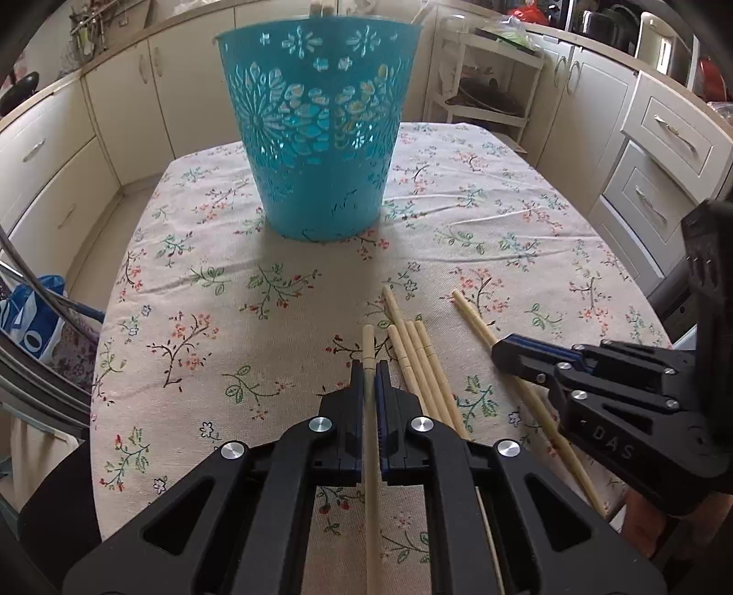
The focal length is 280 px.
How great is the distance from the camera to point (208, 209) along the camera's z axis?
0.762 feet

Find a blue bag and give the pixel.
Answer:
[32,316]

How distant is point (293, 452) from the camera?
6.4 cm

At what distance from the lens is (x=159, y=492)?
0.306 feet

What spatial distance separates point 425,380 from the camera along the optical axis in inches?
5.90

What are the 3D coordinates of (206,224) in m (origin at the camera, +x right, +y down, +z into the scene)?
(-0.143, -0.067, 0.221)

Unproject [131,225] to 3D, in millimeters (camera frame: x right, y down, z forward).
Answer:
(-999, -308, 870)

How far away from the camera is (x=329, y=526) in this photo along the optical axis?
101mm

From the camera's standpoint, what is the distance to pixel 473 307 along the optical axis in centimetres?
18.3

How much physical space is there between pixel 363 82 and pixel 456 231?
0.149 metres

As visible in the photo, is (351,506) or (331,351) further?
(331,351)

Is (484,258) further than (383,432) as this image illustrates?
Yes

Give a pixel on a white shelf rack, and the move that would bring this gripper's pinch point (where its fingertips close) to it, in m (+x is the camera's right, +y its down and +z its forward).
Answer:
(486, 83), offset (0.493, -0.906, 0.685)

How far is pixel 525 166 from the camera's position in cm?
31.9

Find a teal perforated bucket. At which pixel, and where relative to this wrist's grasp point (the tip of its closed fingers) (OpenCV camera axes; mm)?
(321, 133), offset (-24, -125, 5)

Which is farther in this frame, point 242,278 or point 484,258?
point 484,258

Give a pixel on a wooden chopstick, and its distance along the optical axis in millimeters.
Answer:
[369, 348], 147 millimeters

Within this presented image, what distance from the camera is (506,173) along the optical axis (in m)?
0.302

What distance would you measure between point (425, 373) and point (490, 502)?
10.1 centimetres

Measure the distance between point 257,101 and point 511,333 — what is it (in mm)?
212

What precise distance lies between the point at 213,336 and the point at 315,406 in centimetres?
7.8
